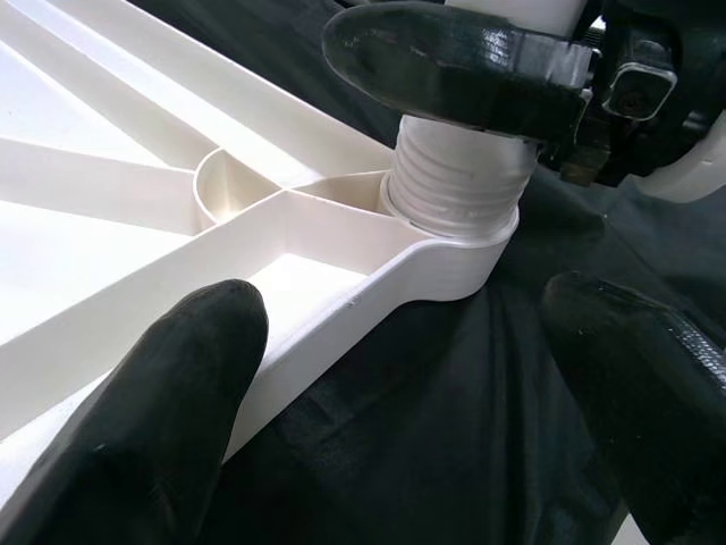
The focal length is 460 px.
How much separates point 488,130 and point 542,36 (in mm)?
22

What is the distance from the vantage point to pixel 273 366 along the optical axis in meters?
0.124

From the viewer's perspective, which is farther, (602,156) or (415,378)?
(415,378)

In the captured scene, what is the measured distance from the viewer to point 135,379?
0.061 m

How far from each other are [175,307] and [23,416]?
0.084 m

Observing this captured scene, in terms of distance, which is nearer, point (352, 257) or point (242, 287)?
point (242, 287)

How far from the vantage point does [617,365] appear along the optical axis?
0.235 feet

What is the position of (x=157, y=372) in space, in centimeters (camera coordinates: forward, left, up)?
(6.2, 2.9, -1.4)

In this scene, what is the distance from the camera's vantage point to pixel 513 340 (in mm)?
219

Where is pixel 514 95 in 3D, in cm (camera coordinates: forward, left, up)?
(10.0, -3.2, 3.8)

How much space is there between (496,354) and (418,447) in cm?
6.2

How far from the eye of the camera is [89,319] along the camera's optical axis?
130mm

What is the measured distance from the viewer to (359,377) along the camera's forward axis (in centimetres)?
18.5

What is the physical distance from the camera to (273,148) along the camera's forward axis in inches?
9.34

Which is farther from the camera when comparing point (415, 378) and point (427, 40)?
point (415, 378)

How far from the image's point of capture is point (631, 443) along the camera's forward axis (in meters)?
0.068

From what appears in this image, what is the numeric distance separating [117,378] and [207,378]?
1.2 cm

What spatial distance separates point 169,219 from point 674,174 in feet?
0.580

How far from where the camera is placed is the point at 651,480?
0.212 ft

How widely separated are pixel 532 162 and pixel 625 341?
0.342 ft

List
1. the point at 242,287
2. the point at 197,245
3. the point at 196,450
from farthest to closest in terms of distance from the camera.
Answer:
1. the point at 197,245
2. the point at 242,287
3. the point at 196,450

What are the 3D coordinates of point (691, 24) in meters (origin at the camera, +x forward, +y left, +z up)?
(0.095, -0.067, 0.051)

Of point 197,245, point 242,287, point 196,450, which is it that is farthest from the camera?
point 197,245
